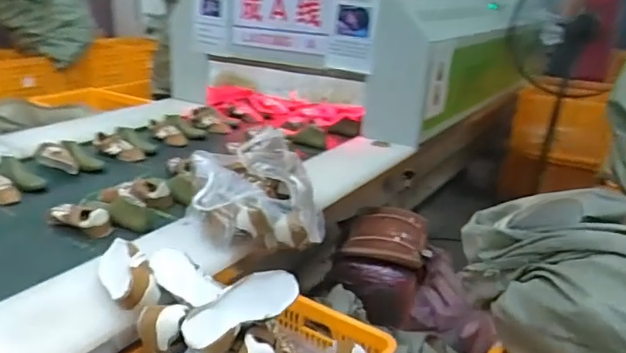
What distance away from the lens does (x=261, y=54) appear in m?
2.443

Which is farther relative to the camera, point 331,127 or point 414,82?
point 331,127

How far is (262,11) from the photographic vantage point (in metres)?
2.393

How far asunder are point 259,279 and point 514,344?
1.533 ft

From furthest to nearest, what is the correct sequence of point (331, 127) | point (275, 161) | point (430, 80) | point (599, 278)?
point (331, 127) → point (430, 80) → point (275, 161) → point (599, 278)

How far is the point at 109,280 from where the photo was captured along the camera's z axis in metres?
1.062

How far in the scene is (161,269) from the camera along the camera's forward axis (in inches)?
42.77

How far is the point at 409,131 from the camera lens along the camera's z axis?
2.163 m

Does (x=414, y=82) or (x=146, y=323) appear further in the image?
(x=414, y=82)

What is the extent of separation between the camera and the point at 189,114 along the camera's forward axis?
2.486 metres

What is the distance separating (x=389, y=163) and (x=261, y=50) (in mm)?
819

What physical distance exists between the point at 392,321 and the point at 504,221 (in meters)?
0.726

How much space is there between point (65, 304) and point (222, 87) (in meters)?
1.669

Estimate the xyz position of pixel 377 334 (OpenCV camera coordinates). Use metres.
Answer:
(0.137, 0.335, 1.145)

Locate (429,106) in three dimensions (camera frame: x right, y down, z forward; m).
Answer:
(0.469, -0.282, 2.233)

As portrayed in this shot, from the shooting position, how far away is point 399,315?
1.625m

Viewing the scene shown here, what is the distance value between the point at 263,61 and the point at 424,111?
76.9 cm

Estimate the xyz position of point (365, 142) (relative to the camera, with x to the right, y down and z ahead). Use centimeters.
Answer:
(19.9, -13.0, 207.4)

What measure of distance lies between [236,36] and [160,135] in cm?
60.3

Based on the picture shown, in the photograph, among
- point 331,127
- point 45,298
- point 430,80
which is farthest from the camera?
point 331,127

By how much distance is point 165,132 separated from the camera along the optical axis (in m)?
2.219

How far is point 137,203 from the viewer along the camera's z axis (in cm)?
141.5

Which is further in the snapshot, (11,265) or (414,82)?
(414,82)
